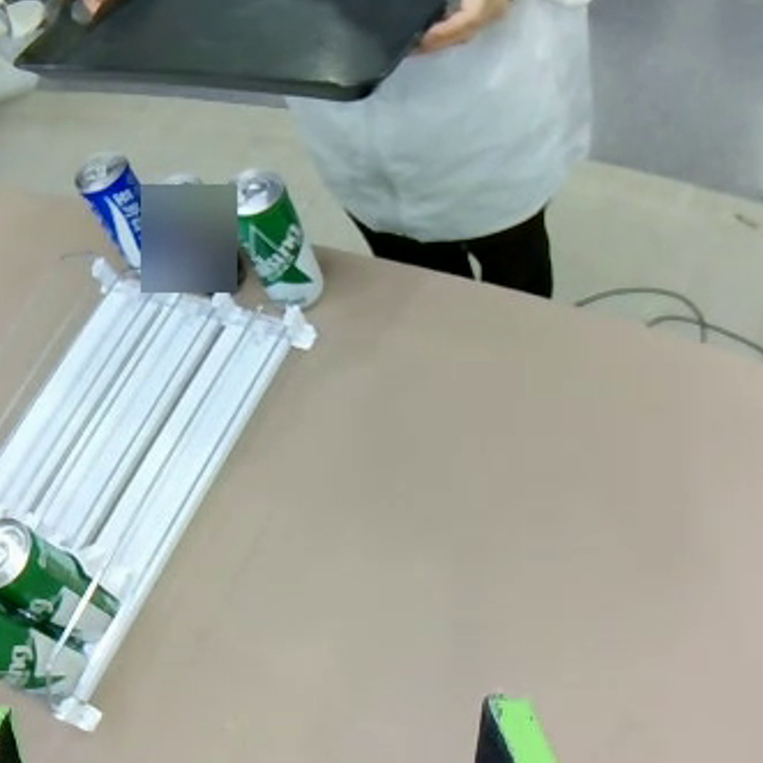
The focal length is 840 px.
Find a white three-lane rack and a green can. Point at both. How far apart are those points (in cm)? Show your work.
White three-lane rack: at (107, 457), depth ≈ 71.7 cm
Green can: at (275, 240), depth ≈ 65.7 cm
Difference across the image ≈ 22.6 cm
Depth difference = 71.7 − 65.7 = 6.0 cm
Total distance = √(difference across the image² + depth difference²) = √(22.6² + 6.0²) = 23.4 cm
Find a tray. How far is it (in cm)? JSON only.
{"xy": [326, 3], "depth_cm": 60.7}
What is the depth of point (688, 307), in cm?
160.1
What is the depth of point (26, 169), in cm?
251.6
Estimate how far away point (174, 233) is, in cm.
71.0
